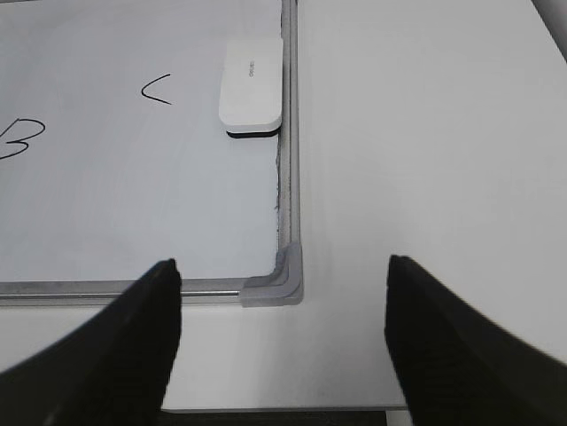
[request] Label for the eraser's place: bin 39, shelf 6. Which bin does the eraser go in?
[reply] Bin 39
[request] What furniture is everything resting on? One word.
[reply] Table
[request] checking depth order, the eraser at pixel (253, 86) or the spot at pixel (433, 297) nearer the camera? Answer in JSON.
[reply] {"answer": "spot at pixel (433, 297)"}
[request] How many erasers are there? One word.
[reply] One
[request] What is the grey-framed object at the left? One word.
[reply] Whiteboard
